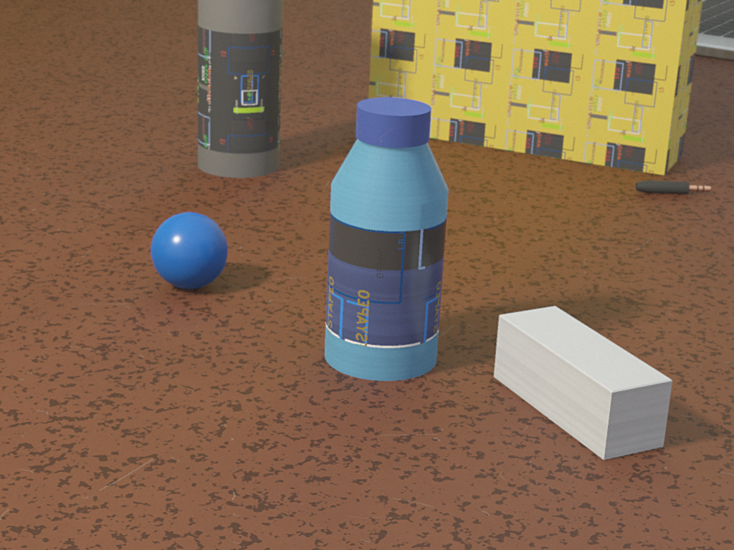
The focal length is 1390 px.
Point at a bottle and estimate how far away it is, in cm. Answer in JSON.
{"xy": [386, 246], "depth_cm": 55.7}
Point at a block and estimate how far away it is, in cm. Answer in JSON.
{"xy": [583, 382], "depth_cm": 52.8}
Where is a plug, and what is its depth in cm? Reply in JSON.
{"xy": [669, 187], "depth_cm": 84.1}
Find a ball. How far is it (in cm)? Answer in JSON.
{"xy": [189, 251], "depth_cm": 64.3}
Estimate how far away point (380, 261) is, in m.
0.560
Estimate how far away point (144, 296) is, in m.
0.653
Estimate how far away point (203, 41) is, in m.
0.816
